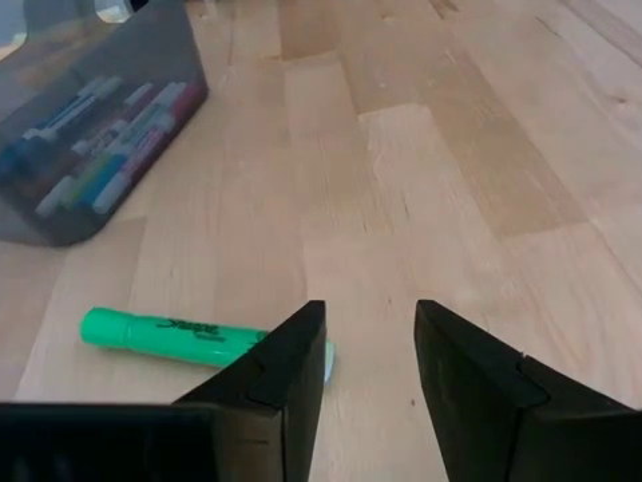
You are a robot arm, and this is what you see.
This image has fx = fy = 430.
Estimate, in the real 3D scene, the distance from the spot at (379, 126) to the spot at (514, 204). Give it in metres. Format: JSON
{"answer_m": 0.105}
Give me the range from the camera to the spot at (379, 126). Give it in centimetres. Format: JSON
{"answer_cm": 28.4}
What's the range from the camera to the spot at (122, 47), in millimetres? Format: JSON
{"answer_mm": 262}
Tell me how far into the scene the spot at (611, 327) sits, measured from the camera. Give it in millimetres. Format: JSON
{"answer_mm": 167}
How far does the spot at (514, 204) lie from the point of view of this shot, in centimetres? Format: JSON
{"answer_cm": 21.9}
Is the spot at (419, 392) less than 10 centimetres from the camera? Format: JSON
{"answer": false}
